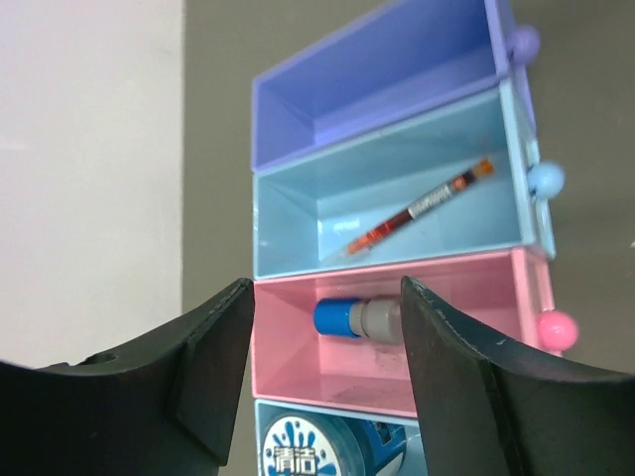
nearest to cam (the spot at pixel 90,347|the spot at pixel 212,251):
the spot at pixel 90,347
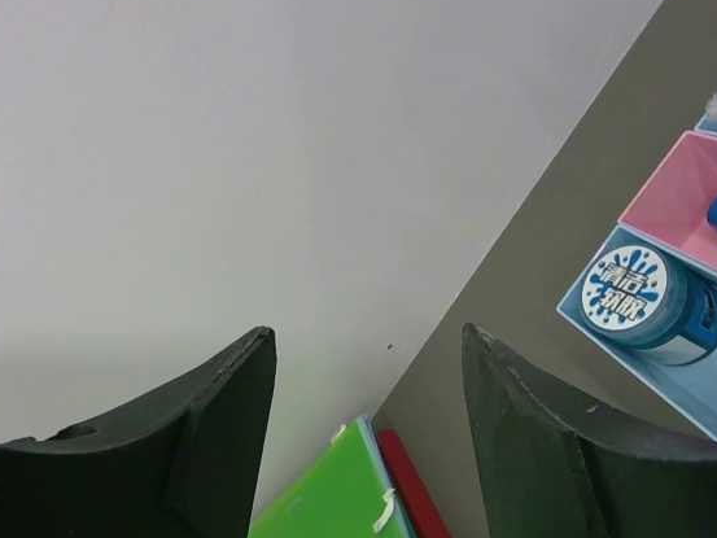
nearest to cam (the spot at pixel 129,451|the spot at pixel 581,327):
the spot at pixel 129,451
